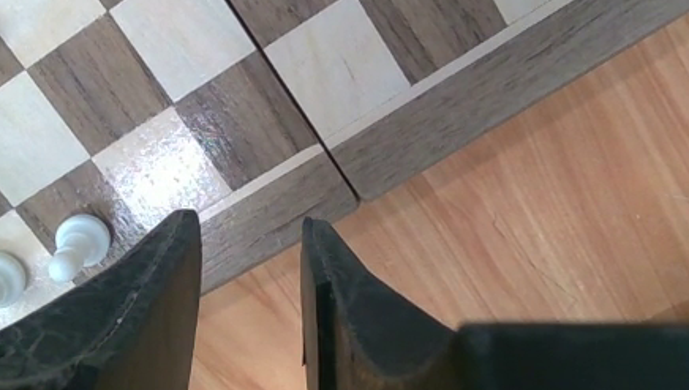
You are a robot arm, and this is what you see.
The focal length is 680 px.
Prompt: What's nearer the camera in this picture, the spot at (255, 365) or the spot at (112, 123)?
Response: spot at (112, 123)

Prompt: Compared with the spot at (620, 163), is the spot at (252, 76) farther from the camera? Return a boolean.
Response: False

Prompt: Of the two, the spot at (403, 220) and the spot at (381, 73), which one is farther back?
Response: spot at (403, 220)

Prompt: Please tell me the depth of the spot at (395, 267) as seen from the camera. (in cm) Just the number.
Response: 23.7

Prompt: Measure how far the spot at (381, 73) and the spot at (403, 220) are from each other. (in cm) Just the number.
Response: 6.2

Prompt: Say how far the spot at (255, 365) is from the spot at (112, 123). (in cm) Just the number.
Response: 10.8

